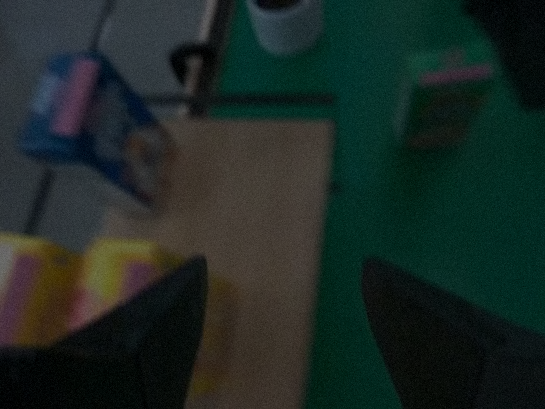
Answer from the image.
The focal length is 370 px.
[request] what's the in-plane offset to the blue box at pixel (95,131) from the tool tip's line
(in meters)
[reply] Move 0.109 m to the left and 0.022 m up.
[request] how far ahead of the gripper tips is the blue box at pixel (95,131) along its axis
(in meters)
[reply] 0.137 m from the fingertips.
